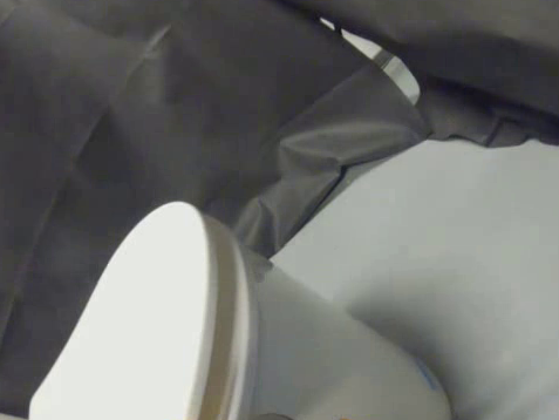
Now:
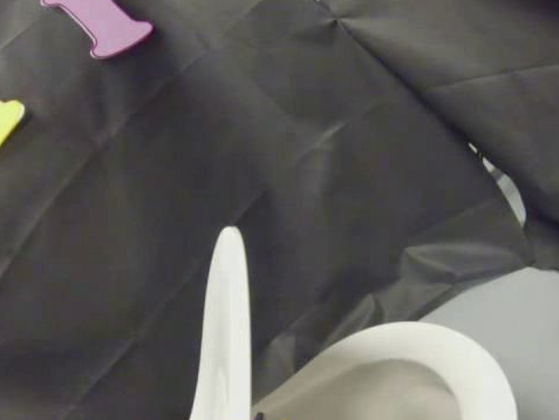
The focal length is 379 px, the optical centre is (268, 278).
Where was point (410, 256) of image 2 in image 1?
[286, 148]
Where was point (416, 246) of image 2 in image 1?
[289, 137]
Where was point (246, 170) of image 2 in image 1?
[68, 99]
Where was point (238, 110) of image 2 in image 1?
[48, 45]
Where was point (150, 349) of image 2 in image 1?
[32, 302]
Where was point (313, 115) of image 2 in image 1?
[128, 27]
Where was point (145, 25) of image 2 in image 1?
out of view
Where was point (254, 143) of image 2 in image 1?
[71, 71]
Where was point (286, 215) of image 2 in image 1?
[123, 133]
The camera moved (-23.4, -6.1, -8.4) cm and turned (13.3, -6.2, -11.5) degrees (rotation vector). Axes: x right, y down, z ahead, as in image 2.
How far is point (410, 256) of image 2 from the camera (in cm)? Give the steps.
Same point in image 1: (286, 148)
Lens distortion: too large to triangulate
Estimated depth ≈ 110.3 cm
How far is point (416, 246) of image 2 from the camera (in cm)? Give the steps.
Same point in image 1: (289, 137)
Lens distortion: too large to triangulate
Estimated depth ≈ 109.2 cm
